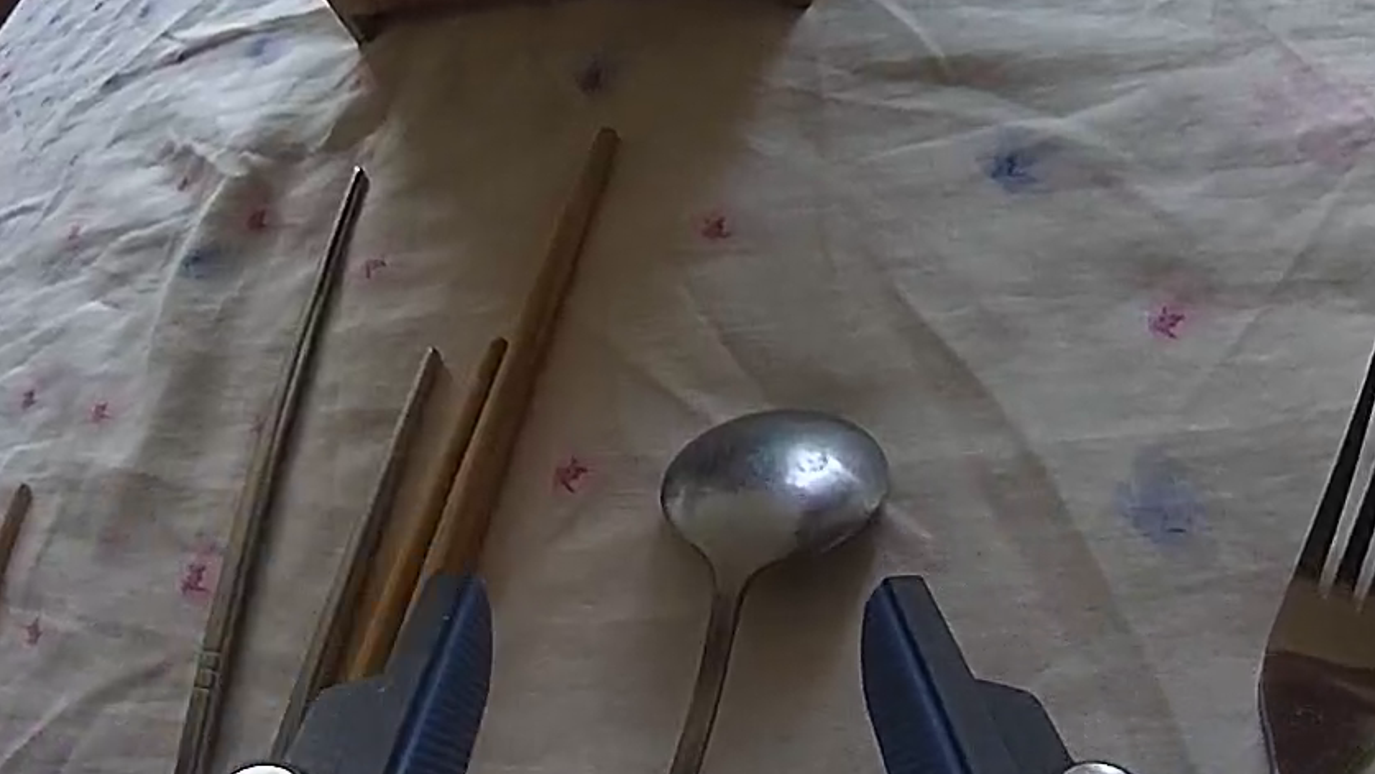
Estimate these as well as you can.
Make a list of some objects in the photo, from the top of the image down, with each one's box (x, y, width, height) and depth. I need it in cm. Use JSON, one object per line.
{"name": "wooden chopstick", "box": [424, 128, 194, 450], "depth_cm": 17.0}
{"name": "wooden chopstick", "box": [342, 339, 166, 343], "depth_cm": 17.0}
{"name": "wooden chopstick", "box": [273, 348, 172, 413], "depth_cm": 16.5}

